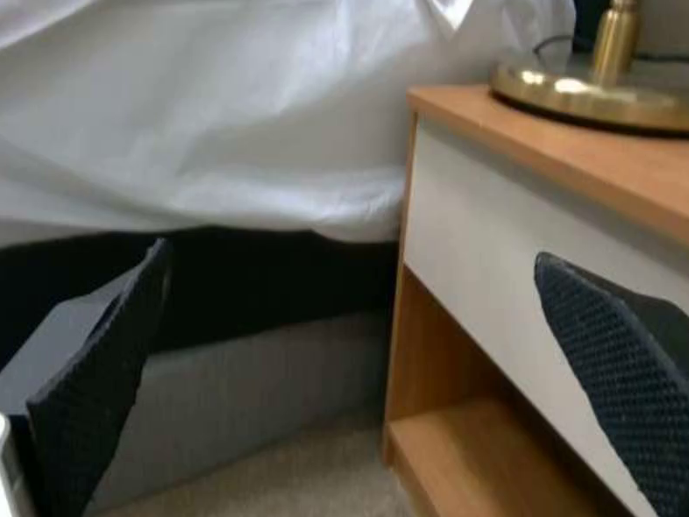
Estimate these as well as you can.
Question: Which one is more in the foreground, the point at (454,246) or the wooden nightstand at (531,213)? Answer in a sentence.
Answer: In the depth comparison of the point at (454,246) and the wooden nightstand at (531,213), the closer one is the wooden nightstand at (531,213).

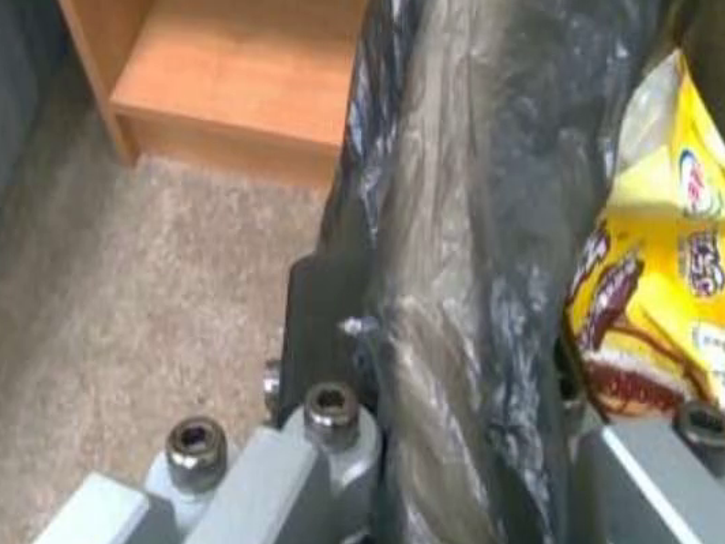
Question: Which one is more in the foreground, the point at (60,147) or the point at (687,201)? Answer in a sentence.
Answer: In the depth comparison of the point at (60,147) and the point at (687,201), the closer one is the point at (687,201).

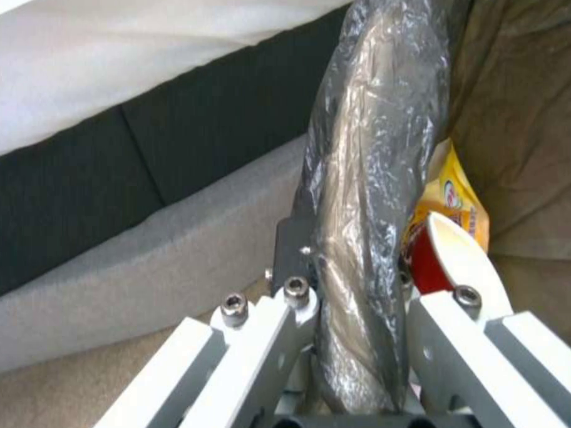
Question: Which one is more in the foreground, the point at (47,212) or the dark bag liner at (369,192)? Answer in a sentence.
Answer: In the depth comparison of the point at (47,212) and the dark bag liner at (369,192), the closer one is the dark bag liner at (369,192).

